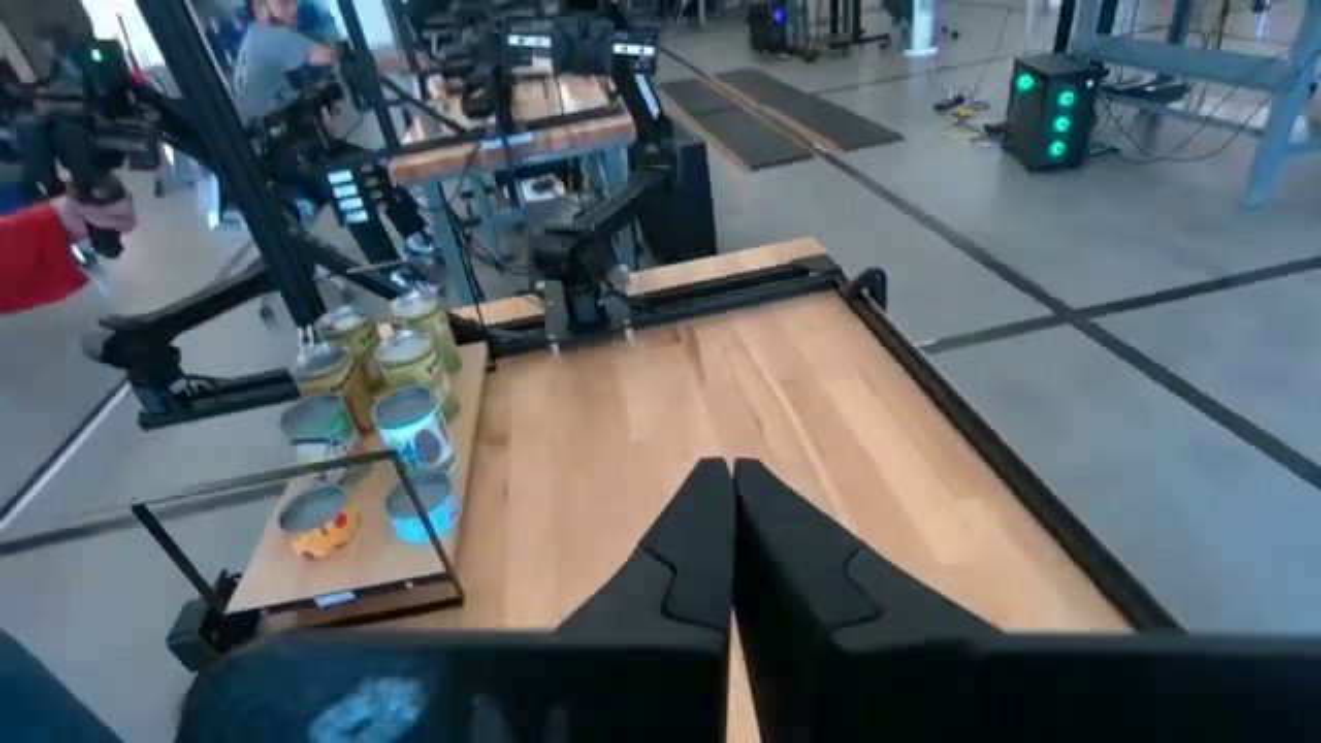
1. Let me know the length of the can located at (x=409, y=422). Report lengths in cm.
8.5 cm
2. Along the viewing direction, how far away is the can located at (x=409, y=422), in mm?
643 mm
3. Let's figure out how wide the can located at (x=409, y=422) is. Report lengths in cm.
5.7 cm
